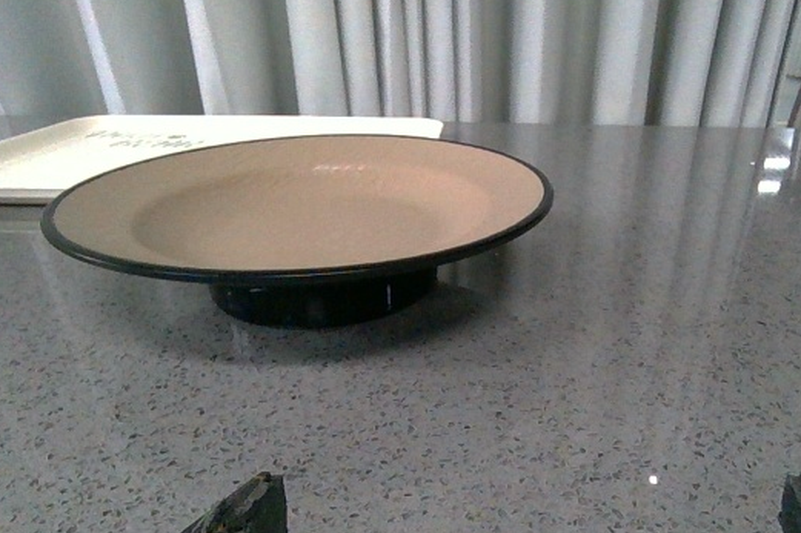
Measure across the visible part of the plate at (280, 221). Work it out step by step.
Actual size: about 18.4 cm
Opposite edges: (43, 230), (526, 230)
Apparent size = 526 - 43 = 483 px
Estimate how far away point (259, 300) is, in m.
0.263
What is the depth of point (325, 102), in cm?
69.5
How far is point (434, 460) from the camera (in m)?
0.193
